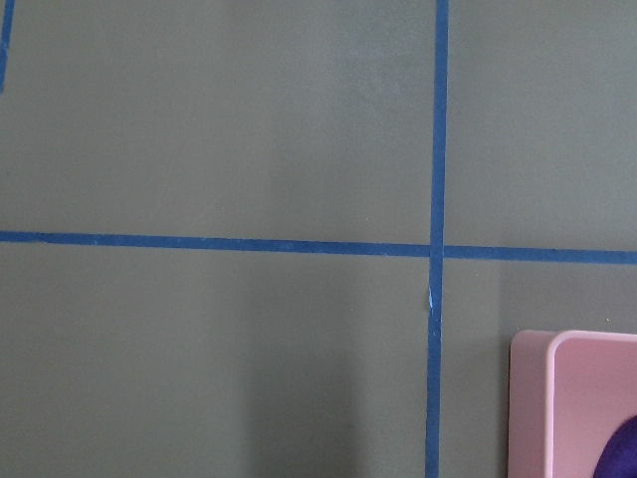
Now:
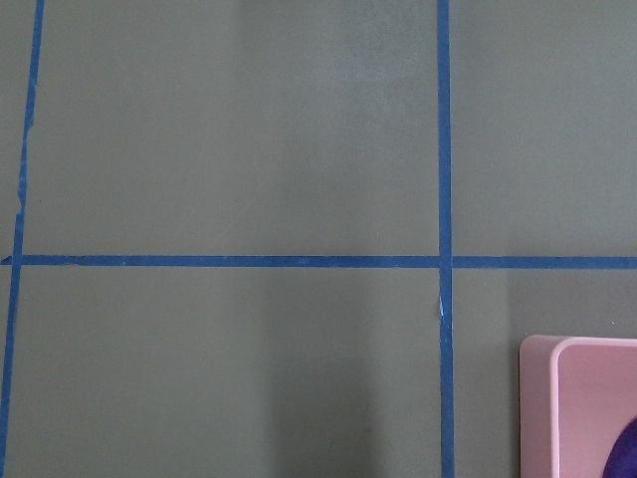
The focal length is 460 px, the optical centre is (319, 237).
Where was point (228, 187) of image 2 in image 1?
[210, 165]
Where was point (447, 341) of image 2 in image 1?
[435, 334]
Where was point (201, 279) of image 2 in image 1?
[177, 261]
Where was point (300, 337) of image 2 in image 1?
[280, 325]
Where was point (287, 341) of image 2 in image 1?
[266, 329]
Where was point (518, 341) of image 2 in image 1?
[509, 335]
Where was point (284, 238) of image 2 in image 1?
[267, 221]
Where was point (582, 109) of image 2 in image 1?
[584, 96]
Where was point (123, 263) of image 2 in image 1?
[95, 242]
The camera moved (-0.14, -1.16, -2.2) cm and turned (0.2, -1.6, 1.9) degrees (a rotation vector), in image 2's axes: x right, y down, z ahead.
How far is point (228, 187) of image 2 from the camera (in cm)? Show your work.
Match in image 1: (210, 165)
Lens distortion: small
Corrected for the turn = (210, 165) rotated by (-0.2, 1.6, -1.9) degrees = (221, 171)
Parallax in y = 171 - 187 = -16 px
Pixels from centre = 171 - 237 = -66 px
Depth = (focal length * move down - pixels from centre * move ahead) / parallax = (460 * (-1.16) - (-66) * (-2.2)) / (-16) = (-533.6 - 145.2) / (-16) = -678.8 / (-16) = 42.4 cm
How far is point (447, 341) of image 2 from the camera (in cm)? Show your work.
Match in image 1: (435, 334)
Lens distortion: small
Corrected for the turn = (435, 334) rotated by (-0.2, 1.6, -1.9) degrees = (452, 332)
Parallax in y = 332 - 341 = -9 px, too small to triangulate
Depth: about 37.9 cm
